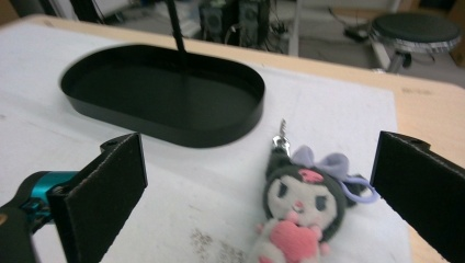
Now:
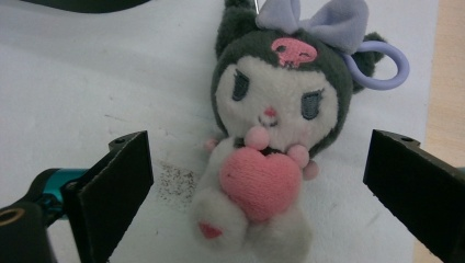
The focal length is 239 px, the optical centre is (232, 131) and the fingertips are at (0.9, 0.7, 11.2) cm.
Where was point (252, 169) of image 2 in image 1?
[290, 229]
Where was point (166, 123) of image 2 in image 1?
[227, 216]
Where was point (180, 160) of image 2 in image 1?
[234, 242]
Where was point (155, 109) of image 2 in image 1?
[221, 206]
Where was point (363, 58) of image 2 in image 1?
[352, 186]
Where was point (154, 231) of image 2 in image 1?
out of view
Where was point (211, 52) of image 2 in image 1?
[261, 176]
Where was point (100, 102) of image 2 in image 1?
[187, 197]
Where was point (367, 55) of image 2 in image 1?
[355, 185]
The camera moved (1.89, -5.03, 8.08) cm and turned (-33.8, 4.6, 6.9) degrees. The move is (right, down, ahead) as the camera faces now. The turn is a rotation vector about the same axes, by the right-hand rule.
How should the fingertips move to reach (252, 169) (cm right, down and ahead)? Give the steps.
Match in image 1: (290, 229)
Lens distortion: small
Corrected for the turn = (290, 229) rotated by (33.8, -4.6, -6.9) degrees = (269, 76)
Shift in y = 76 - 169 = -93 px
Pixels from centre = 76 - 131 = -55 px
Depth = (focal length * move down - pixels from centre * move ahead) / shift = (239 * (-5.03) - (-55) * 8.08) / (-93) = (-1202.17 - (-444.4)) / (-93) = -757.77 / (-93) = 8.1 cm
Right of the camera = (x - centre x) * depth / focal length = (252 - 232) * 8.1 / 239 = 0.7 cm
Down from the camera = (y - centre y) * depth / focal length = (169 - 131) * 8.1 / 239 = 1.3 cm
Offset = (right, down, depth) - fingertips = (0.7, 1.3, 8.1) - (0.9, 0.7, 11.2) = (-0.2, 0.6, -3.1) cm
Between the fingers? maybe
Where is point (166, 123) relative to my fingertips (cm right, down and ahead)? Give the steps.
Match in image 1: (227, 216)
Lens distortion: small
Corrected for the turn = (227, 216) rotated by (33.8, -4.6, -6.9) degrees = (209, 72)
Shift in y = 72 - 123 = -51 px
Pixels from centre = 72 - 131 = -59 px
Depth = (focal length * move down - pixels from centre * move ahead) / shift = (239 * (-5.03) - (-59) * 8.08) / (-51) = (-1202.17 - (-476.72)) / (-51) = -725.45 / (-51) = 14.2 cm
Right of the camera = (x - centre x) * depth / focal length = (166 - 232) * 14.2 / 239 = -3.9 cm
Down from the camera = (y - centre y) * depth / focal length = (123 - 131) * 14.2 / 239 = -0.5 cm
Offset = (right, down, depth) - fingertips = (-3.9, -0.5, 14.2) - (0.9, 0.7, 11.2) = (-4.8, -1.2, 3.0) cm
Between the fingers? no
